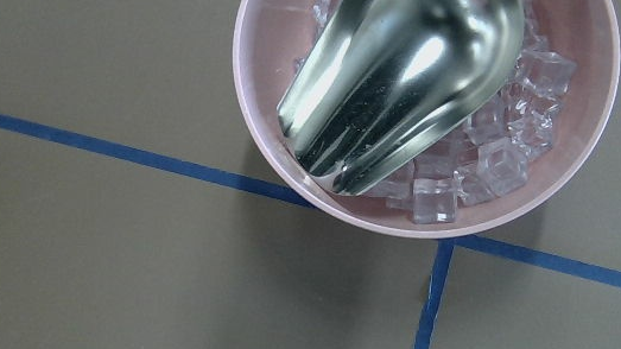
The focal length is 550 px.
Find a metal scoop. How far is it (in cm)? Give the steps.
Location: (420, 43)
Edge pixels: (341, 4), (490, 96)
Apparent size = √((490 − 341)² + (96 − 4)²) = 175 px
Physical size ≈ 9.6 cm
Distance = focal length × physical size / apparent size = 550 × 9.6 / 175 = 30.2 cm
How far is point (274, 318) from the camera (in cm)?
36.6
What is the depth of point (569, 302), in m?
0.357
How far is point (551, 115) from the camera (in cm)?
32.3
